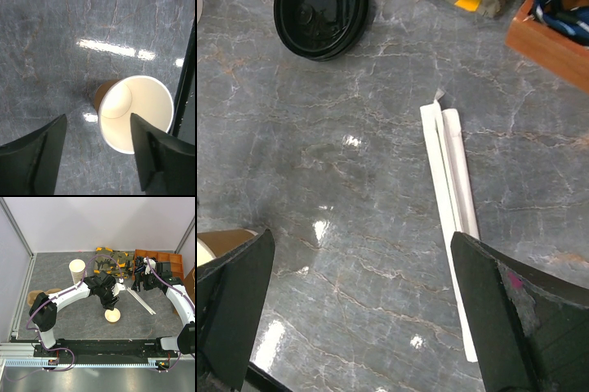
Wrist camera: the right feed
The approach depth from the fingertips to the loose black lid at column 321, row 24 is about 243 mm.
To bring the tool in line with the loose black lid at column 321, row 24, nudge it left.
